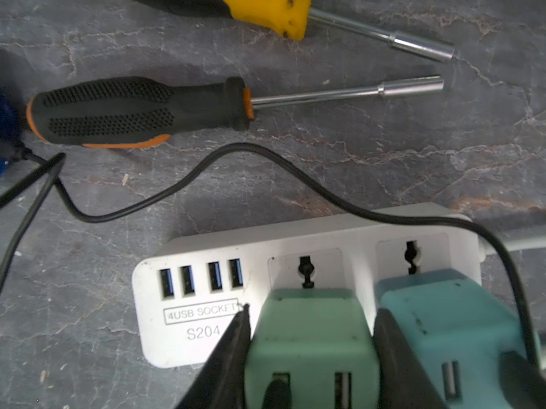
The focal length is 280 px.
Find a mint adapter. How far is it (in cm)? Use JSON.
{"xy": [310, 347], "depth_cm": 8.2}
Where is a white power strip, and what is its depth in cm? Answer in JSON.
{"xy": [203, 278], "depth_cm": 12.4}
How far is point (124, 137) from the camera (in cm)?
12.4
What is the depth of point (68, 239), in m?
0.15
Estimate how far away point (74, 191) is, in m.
0.15
